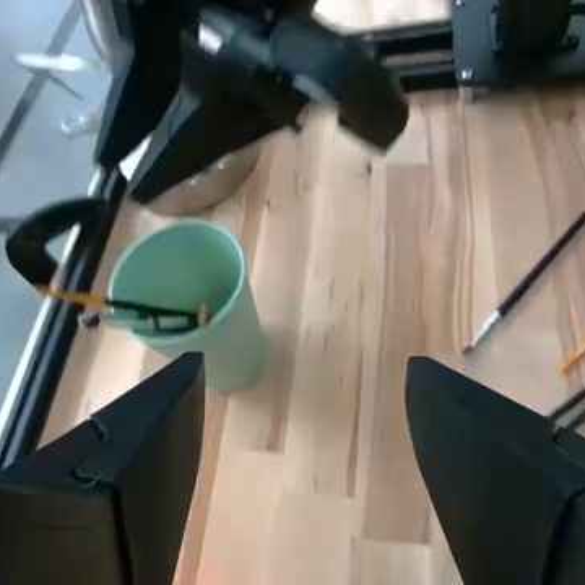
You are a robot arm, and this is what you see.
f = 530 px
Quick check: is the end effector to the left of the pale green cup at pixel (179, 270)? no
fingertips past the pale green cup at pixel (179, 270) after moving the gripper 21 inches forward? yes
